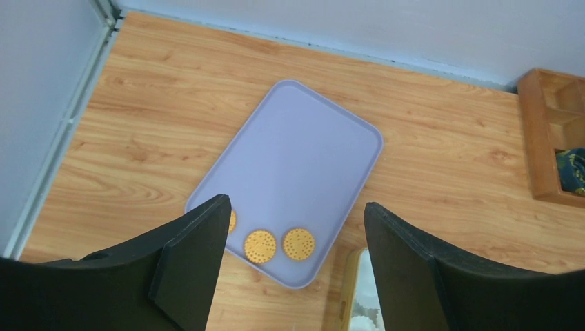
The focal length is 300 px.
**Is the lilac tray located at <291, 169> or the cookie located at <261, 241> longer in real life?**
The lilac tray.

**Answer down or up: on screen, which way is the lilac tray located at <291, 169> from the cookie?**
Up.

